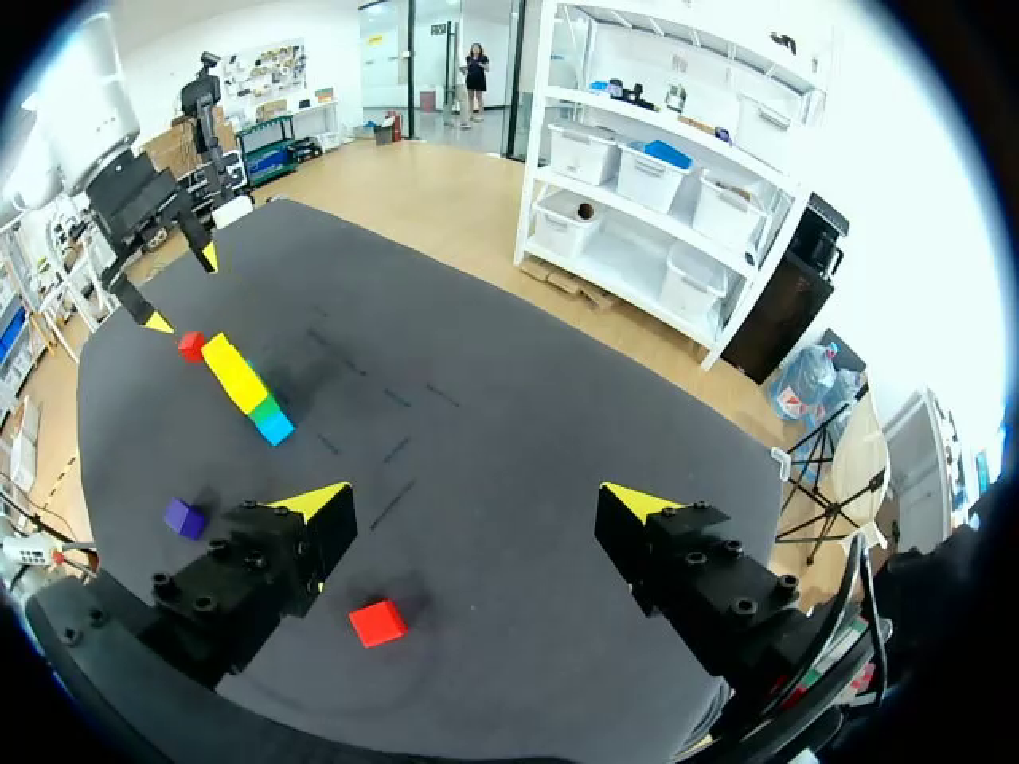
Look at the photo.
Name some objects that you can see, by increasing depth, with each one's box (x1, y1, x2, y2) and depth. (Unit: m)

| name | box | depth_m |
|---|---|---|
| red cube | [349, 600, 408, 648] | 0.178 |
| yellow block | [201, 333, 269, 415] | 0.231 |
| green cube | [250, 395, 282, 425] | 0.265 |
| white storage shelf | [545, 86, 798, 191] | 0.757 |
| white plastic bin | [693, 172, 766, 253] | 0.929 |
| white plastic bin | [616, 143, 691, 213] | 1.027 |
| white storage shelf | [535, 167, 756, 277] | 1.061 |
| white plastic bin | [549, 123, 619, 185] | 1.119 |
| white plastic bin | [659, 240, 728, 320] | 1.190 |
| white plastic bin | [535, 191, 603, 258] | 1.432 |
| white storage shelf | [524, 231, 720, 349] | 1.487 |

